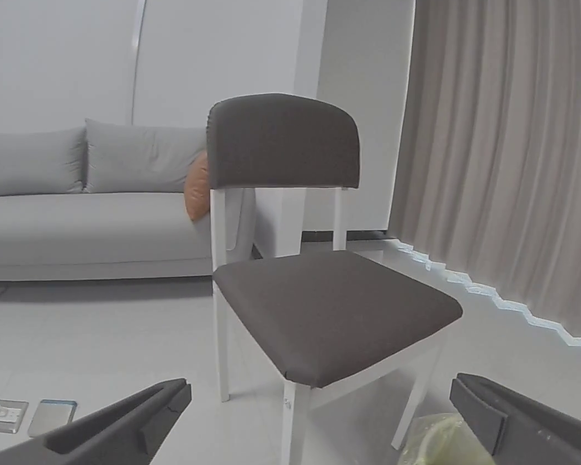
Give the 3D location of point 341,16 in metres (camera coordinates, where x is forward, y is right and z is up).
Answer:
(1.817, 0.356, 1.620)

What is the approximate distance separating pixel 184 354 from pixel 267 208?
0.86 m

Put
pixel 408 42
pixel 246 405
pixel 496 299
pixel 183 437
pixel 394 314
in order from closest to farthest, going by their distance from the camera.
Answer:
pixel 394 314 < pixel 183 437 < pixel 246 405 < pixel 496 299 < pixel 408 42

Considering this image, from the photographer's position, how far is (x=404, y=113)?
86.73 inches

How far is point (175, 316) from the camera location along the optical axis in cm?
111.6

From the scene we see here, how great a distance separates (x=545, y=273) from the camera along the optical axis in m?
1.15

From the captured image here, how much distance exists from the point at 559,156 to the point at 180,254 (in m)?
1.94

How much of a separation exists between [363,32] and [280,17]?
998 millimetres

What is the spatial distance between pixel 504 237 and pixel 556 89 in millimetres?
903

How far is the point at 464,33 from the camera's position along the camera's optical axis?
1.55 meters

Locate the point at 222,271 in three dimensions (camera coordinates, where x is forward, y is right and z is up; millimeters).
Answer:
(558, -135, -77)

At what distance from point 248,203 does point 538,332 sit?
1523mm

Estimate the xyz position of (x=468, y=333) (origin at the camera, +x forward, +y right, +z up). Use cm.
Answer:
(108.0, 78.4, -44.7)

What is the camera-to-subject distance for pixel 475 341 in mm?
1017

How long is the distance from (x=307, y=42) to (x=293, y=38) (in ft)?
0.22

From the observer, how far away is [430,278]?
65.17 inches

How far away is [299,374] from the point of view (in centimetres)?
31.2

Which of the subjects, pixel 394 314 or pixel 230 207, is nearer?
pixel 394 314

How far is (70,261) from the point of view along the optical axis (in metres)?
1.03

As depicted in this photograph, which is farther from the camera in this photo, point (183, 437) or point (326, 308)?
point (183, 437)

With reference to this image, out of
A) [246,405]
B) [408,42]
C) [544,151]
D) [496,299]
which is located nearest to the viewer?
[246,405]

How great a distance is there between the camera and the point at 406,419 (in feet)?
1.85
